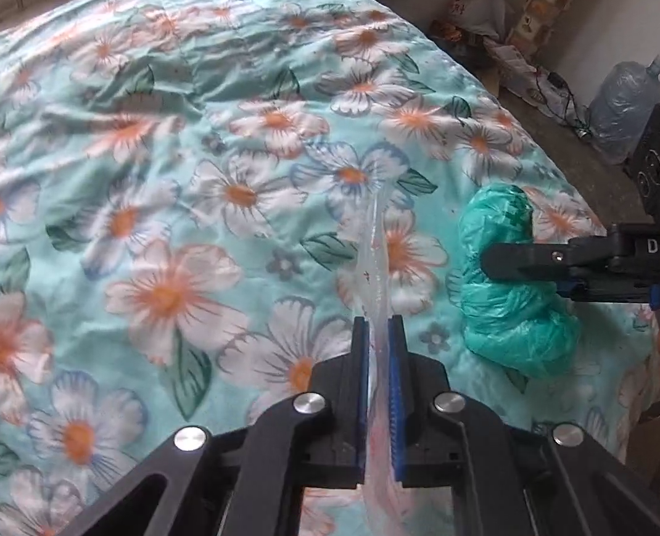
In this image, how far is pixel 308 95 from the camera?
0.878ft

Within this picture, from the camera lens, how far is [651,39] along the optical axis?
904mm

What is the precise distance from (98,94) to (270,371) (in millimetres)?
233

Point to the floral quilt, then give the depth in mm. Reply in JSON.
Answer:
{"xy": [137, 145], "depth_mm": 217}

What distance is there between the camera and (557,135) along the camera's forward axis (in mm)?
1189

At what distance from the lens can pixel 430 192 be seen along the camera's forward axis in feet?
0.780

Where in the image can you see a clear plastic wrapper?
(375, 250)

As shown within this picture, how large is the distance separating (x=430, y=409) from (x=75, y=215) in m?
0.213

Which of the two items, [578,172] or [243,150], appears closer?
[243,150]

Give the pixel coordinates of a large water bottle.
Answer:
(627, 102)

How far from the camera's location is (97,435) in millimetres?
139

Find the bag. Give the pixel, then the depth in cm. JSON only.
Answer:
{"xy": [507, 300], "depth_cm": 17.5}

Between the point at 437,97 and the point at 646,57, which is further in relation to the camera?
the point at 646,57

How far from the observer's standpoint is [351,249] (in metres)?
0.210

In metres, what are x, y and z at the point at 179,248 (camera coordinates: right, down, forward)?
(-0.080, -0.009, 0.191)

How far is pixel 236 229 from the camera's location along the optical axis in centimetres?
20.2

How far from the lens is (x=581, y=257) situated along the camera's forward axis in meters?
0.141

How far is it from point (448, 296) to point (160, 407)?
0.533ft

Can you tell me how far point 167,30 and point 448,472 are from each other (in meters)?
0.349

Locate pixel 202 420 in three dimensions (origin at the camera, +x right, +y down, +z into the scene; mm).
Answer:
(-58, 69, 154)

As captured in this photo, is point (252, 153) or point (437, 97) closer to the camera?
point (252, 153)
